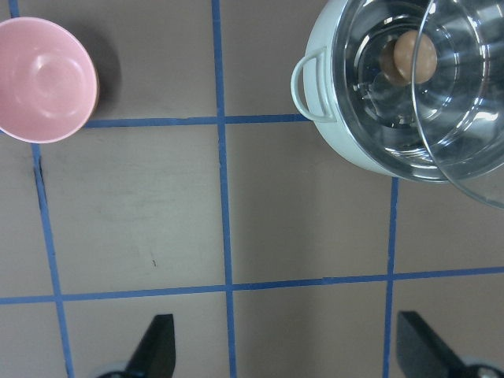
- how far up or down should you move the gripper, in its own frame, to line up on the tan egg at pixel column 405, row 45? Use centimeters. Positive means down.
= -19.2
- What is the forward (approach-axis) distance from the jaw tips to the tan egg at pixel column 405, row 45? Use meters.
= 0.263
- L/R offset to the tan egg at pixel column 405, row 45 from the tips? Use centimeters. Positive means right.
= 15.5
